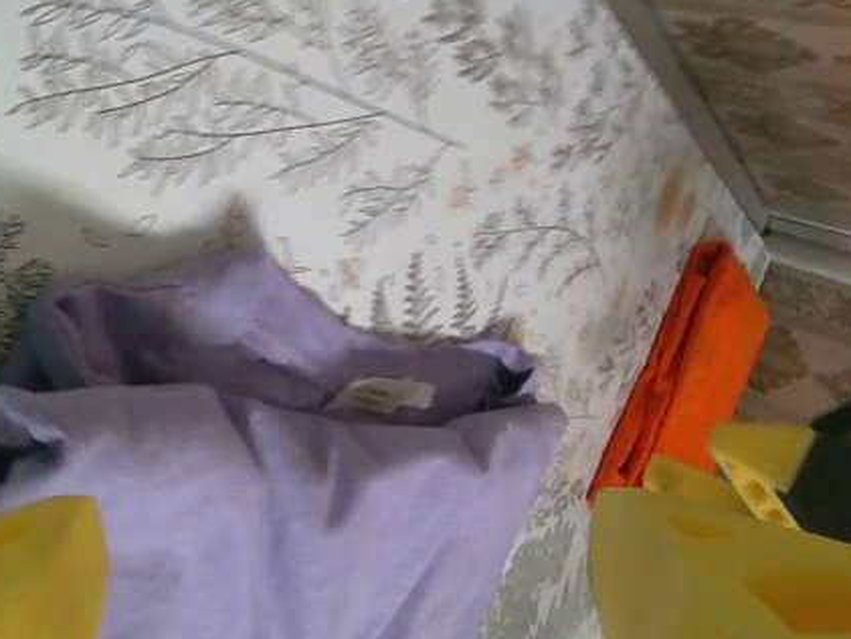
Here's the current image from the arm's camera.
Prompt: Relative to the gripper in the camera image, which side does the floral-printed table covering near x=33, y=15 occupy, right or left?
(a) right (b) left
Response: b

Prompt: If the camera pans left, does the floral-printed table covering near x=33, y=15 leave the frame earlier or later than whatever is at the centre right now?
(a) later (b) earlier
Response: a

